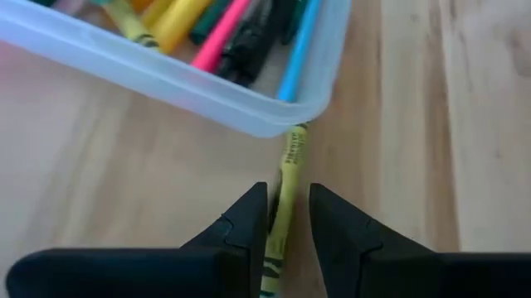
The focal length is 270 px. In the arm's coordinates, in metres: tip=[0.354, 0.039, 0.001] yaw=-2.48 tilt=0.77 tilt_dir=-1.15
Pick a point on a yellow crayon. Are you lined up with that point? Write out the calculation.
Yellow crayon: at (288, 178)
Going straight down, the gripper lands at: (292, 198)
Error right in the picture ≈ -0.002 m
Error up in the picture ≈ 0.008 m
Picture right, in the arm's axes = (cos(yaw), sin(yaw)) = (cos(-2.48), sin(-2.48)) = (-0.789, -0.614)
Picture up, in the arm's axes = (-sin(yaw), cos(yaw)) = (0.614, -0.789)
Move = error right × picture right + error up × picture up = -0.002 × (-0.789, -0.614) + 0.008 × (0.614, -0.789) = (0.006, -0.005) m
Goal = tip + move = (0.354, 0.039) + (0.006, -0.005) = (0.360, 0.034) m
Distance to move = √(0.006² + (-0.005)²) = 0.008 m
Lined up (within 0.02 m)? 0.008 < 0.02, so yes
